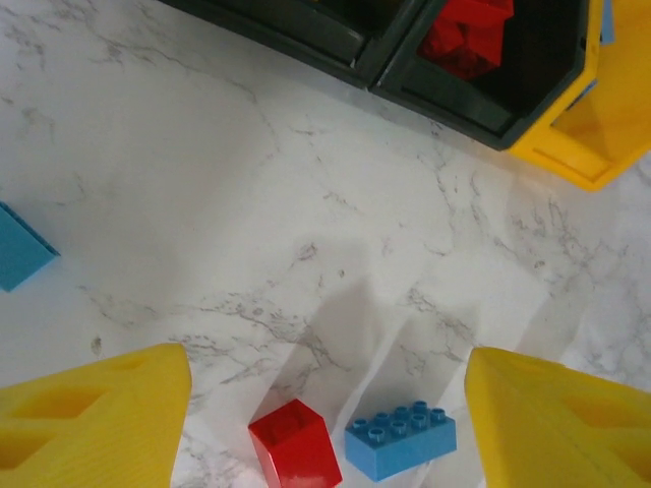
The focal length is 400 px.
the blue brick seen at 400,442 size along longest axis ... 2.8 inches
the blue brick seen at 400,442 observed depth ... 8.9 inches
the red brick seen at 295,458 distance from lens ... 7.6 inches
